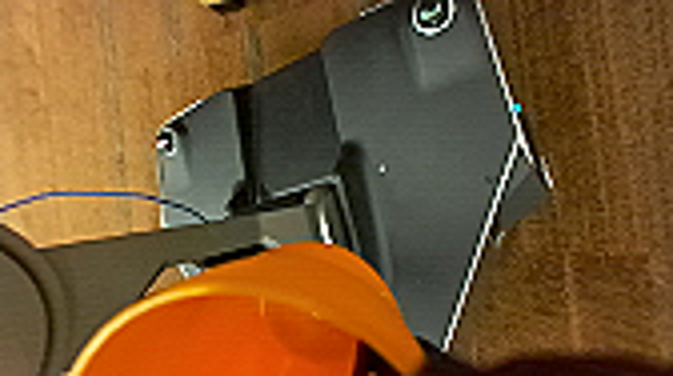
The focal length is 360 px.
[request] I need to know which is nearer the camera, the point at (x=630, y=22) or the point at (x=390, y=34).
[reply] The nearer one is the point at (x=390, y=34).
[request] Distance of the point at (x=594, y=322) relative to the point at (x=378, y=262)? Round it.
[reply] It's about 0.47 meters.
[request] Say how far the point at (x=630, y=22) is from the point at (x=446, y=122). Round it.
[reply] approx 0.43 meters
